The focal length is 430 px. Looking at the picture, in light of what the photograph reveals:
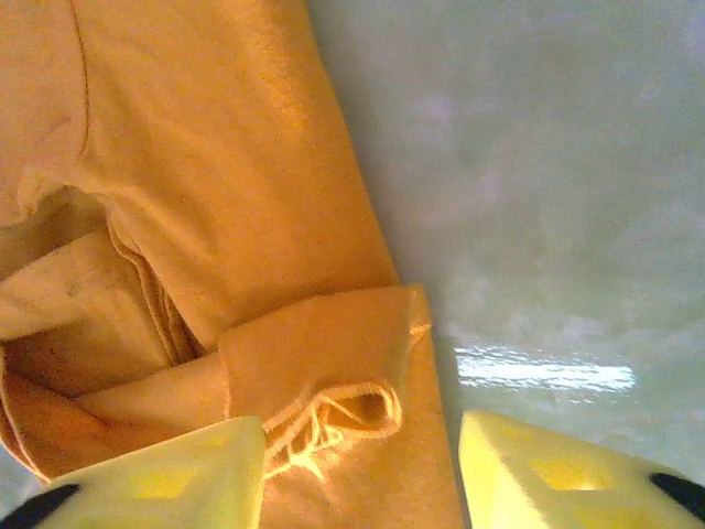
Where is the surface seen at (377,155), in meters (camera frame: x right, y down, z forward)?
(0.006, -0.029, 0.116)

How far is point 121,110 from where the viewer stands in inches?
5.18

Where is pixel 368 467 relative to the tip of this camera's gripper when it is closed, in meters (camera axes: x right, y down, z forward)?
(0.003, 0.033, 0.054)

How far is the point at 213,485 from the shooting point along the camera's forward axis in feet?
0.208

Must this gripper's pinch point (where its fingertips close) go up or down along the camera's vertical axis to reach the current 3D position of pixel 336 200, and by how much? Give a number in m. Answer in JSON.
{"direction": "up", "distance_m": 0.055}

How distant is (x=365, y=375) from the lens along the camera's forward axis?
0.107 metres

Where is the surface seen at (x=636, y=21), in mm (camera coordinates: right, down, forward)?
(57, -49, 86)

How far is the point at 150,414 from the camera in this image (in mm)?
168

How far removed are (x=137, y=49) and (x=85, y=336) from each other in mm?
119

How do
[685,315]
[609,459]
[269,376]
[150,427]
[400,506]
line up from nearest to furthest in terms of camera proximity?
[609,459], [685,315], [269,376], [400,506], [150,427]

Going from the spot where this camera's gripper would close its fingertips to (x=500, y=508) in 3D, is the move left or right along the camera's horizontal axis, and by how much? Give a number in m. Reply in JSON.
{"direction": "right", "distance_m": 0.022}

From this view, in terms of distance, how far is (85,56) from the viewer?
12.9 cm

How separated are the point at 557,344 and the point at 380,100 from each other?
81mm

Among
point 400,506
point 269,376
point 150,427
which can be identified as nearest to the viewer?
point 269,376

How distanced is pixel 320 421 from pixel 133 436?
0.100m

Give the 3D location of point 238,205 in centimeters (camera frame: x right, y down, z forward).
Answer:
(-3.6, -1.9, 13.4)

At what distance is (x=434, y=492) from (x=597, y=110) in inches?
4.91

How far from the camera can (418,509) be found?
148mm

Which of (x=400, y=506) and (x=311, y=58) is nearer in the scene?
(x=311, y=58)

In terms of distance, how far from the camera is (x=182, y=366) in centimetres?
16.1

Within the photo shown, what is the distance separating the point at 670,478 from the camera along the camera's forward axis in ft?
0.203

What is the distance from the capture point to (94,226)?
0.542 feet

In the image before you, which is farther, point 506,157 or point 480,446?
point 506,157

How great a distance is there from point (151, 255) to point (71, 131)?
0.152 ft

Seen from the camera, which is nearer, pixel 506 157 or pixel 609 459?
pixel 609 459

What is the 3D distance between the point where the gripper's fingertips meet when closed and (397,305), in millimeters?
39

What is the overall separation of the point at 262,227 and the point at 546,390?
0.097 meters
